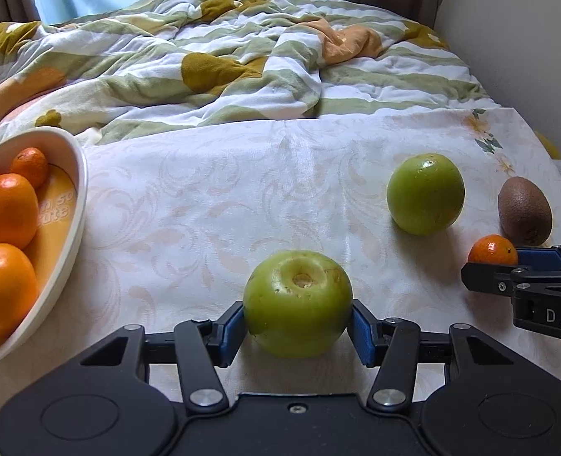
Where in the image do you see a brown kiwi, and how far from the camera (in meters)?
[525, 211], 0.173 meters

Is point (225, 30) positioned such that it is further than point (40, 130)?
Yes

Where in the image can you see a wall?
(548,29)

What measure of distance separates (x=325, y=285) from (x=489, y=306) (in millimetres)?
134

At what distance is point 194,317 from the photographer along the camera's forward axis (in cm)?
15.8

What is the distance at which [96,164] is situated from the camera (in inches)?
8.31

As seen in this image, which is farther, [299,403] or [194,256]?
[194,256]

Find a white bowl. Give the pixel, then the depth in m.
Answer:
(71, 238), 0.142 m

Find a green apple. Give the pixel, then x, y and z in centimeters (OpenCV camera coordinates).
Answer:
[298,302], at (0.7, 2.8, 11.5)

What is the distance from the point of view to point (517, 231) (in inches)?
7.10

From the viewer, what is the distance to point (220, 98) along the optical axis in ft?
1.579

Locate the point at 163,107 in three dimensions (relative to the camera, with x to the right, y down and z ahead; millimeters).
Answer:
(-219, -224, 519)

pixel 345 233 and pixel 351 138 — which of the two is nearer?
pixel 345 233

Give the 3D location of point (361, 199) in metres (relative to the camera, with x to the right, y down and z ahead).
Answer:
(0.054, -0.019, 0.205)

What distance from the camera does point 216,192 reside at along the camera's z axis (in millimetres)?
201

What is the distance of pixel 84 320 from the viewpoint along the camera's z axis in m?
0.151

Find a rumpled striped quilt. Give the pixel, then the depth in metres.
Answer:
[215, 58], 0.523 metres

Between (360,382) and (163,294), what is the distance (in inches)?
4.61

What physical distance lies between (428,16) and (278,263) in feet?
4.368

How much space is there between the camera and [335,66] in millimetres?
626

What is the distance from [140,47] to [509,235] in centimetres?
76.9

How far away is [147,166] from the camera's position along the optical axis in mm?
211
